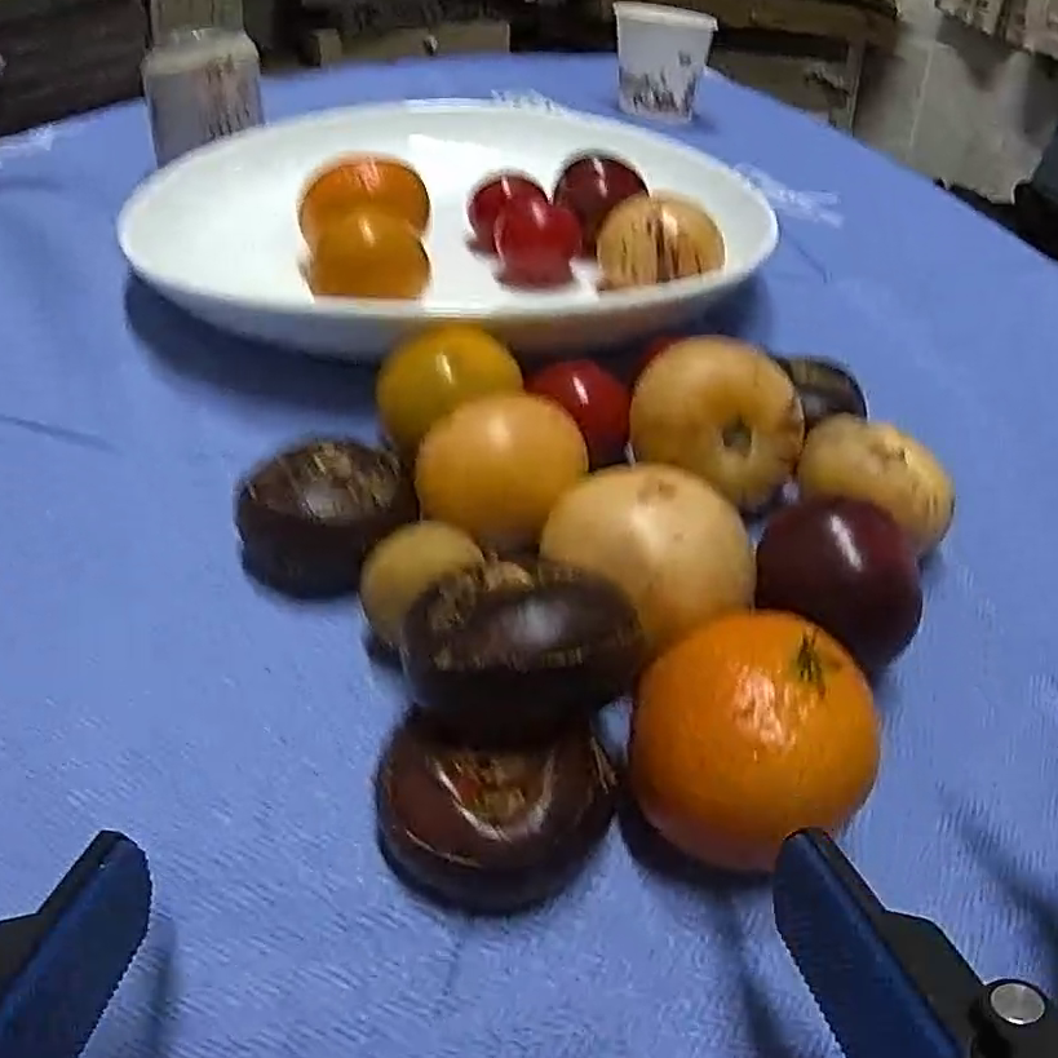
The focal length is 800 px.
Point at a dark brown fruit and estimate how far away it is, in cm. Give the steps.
Position in the image: (319, 508)
Edge pixels: (240, 537), (414, 497)
Apparent size = √((414 - 240)² + (537 - 497)²) = 179 px
True size ≈ 4.1 cm
Distance = focal length × true size / apparent size = 800 × 4.1 / 179 = 18.3 cm
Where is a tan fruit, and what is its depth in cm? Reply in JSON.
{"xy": [715, 408], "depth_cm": 17.9}
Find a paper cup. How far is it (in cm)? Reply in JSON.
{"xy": [664, 47], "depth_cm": 42.1}
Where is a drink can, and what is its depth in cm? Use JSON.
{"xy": [198, 70], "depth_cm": 32.5}
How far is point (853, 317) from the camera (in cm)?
28.2
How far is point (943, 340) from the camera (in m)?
0.28
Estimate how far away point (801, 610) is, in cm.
14.9
